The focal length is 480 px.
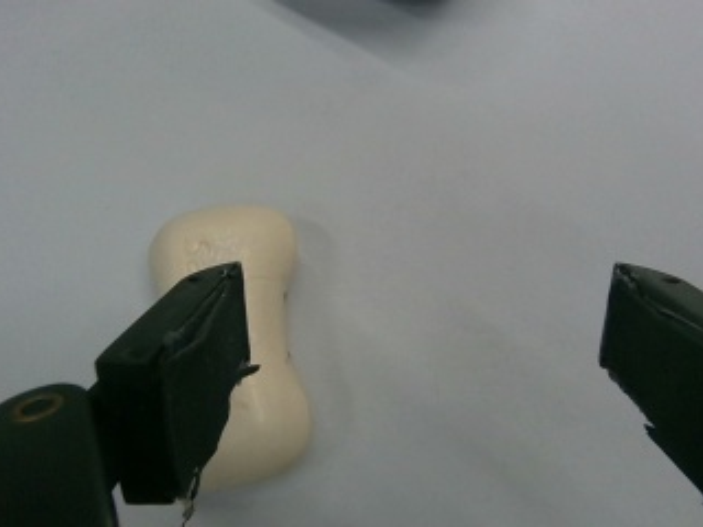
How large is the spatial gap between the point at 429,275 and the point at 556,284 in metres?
0.051

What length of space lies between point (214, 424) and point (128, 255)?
0.135 metres

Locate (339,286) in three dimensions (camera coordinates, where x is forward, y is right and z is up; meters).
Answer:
(0.186, -0.004, -0.009)

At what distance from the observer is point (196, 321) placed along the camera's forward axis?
0.077 meters

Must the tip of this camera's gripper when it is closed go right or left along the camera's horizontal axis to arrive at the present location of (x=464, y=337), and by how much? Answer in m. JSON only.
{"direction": "right", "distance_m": 0.026}

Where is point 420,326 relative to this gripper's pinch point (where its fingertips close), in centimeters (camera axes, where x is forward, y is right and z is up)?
(6.8, 1.0, -1.7)

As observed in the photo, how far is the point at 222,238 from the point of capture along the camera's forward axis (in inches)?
6.33

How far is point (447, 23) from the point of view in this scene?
0.237 m

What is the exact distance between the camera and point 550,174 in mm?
202

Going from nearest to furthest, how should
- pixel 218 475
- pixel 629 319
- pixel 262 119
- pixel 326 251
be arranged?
1. pixel 629 319
2. pixel 218 475
3. pixel 326 251
4. pixel 262 119

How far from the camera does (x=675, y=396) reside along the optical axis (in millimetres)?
71

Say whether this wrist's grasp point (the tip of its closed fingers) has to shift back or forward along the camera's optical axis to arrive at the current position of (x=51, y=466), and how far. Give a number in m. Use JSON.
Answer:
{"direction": "back", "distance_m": 0.057}

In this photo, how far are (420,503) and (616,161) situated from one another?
0.538 feet

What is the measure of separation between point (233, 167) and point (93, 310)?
0.257ft

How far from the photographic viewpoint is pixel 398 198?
200 millimetres

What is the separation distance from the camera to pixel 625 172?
202mm

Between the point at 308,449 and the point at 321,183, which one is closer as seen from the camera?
the point at 308,449

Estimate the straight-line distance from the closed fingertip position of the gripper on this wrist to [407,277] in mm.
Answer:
75

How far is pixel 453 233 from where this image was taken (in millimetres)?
193

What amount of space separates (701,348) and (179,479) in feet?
0.253

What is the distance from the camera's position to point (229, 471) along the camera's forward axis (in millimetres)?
138

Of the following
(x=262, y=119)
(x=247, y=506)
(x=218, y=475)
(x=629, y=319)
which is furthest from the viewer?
(x=262, y=119)

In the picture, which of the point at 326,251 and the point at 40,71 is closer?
the point at 326,251

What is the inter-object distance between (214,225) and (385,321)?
0.231ft

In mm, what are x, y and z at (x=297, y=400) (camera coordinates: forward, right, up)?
(147, -16, -42)

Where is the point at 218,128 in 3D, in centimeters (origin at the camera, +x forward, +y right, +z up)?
(21.6, -5.9, 6.0)
